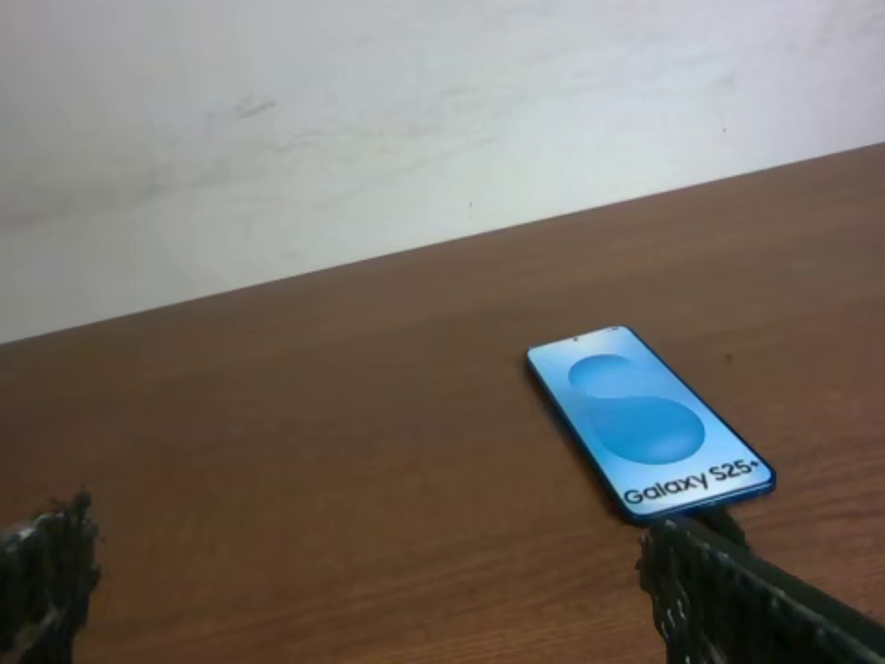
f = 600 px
remaining stroke from the fingertips to the phone @ (677, 463)	174 millimeters
lateral gap from the jaws to the phone @ (677, 463)	152 millimeters to the right
